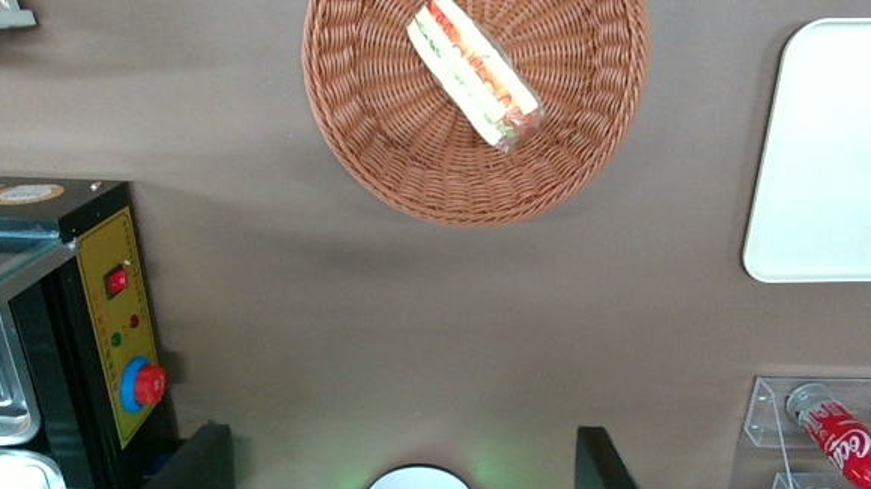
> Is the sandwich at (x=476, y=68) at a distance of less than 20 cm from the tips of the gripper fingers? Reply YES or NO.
NO
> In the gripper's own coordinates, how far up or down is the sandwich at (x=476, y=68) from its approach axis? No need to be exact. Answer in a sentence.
The TCP, moving up or down in gripper coordinates to center on the sandwich at (x=476, y=68), needs to go 6 in up.
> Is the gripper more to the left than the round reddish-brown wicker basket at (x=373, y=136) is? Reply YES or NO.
NO
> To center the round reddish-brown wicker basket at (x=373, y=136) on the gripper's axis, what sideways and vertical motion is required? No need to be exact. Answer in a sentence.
The in-plane displacement from the gripper axis to the round reddish-brown wicker basket at (x=373, y=136) amounts to 2 in left and 4 in up.
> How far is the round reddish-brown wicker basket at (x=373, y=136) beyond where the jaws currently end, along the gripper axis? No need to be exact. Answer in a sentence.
The approach depth from the fingertips to the round reddish-brown wicker basket at (x=373, y=136) is about 16 in.
